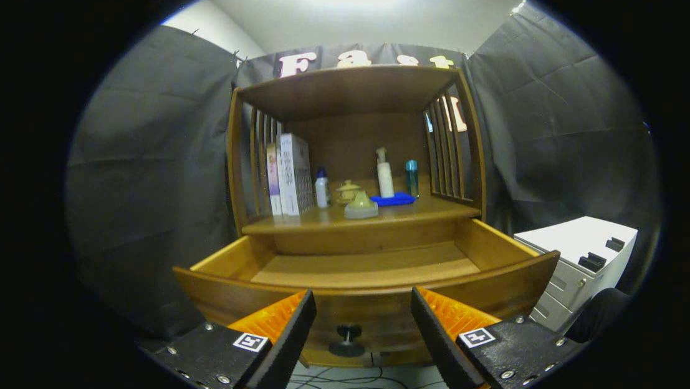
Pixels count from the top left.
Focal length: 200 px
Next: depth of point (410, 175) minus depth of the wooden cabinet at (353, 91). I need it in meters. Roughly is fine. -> It's 0.12 m deeper.
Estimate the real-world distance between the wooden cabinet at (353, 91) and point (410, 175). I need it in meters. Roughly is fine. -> Looks like 0.34 m.
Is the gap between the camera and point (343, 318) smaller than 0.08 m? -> no
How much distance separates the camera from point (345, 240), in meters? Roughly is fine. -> Point (345, 240) sits about 0.50 m away.
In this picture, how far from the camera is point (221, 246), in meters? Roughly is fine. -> The camera is 0.86 m from point (221, 246).
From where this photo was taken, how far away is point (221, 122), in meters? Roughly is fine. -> It's 0.98 m away.
